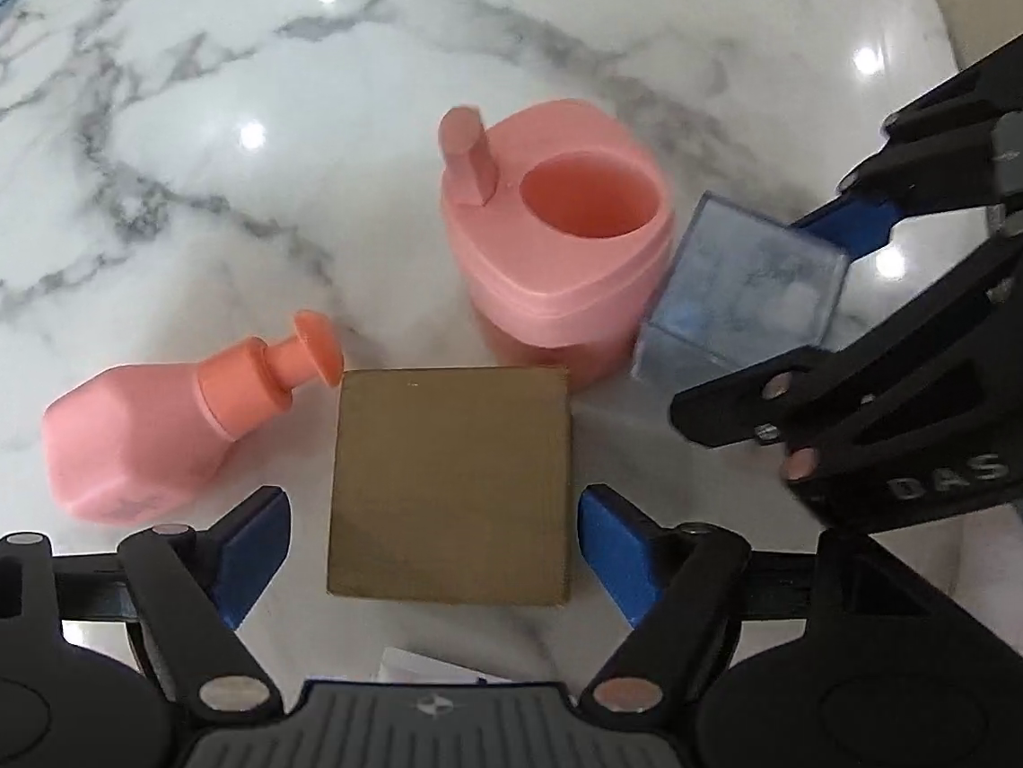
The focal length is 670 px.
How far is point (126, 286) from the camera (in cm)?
25.0
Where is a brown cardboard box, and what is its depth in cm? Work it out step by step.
Pixel: (453, 463)
Endpoints: (334, 482), (570, 487)
Size in the image = sqrt((570 - 334)^2 + (487 - 482)^2) = 236 px
True size: about 5.6 cm
Distance from the camera = focal length * true size / size in the image = 670 * 5.6 / 236 = 15.9 cm
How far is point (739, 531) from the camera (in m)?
0.18
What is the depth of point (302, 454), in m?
0.21
